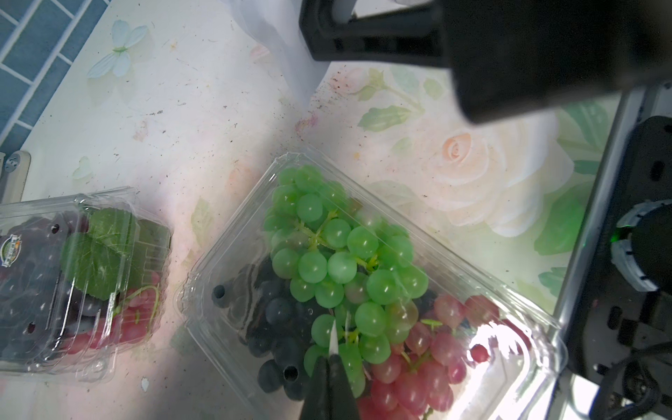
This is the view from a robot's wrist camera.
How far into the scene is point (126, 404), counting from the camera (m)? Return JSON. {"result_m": 0.235}
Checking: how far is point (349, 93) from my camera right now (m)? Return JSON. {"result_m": 0.260}
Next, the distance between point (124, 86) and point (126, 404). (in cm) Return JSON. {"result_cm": 37.8}
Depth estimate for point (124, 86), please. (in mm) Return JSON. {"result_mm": 337}
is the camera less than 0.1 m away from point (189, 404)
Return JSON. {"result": false}
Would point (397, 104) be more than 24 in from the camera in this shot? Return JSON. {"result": false}
